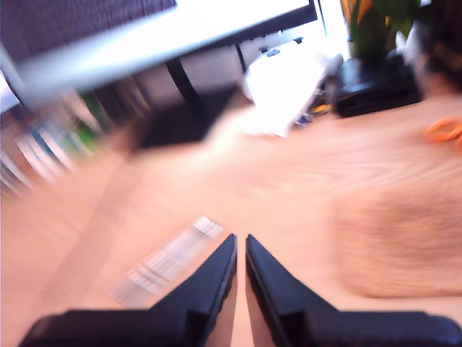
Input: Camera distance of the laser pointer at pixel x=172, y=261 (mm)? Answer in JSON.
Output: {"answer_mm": 325}
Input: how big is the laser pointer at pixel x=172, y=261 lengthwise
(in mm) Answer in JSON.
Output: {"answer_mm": 117}
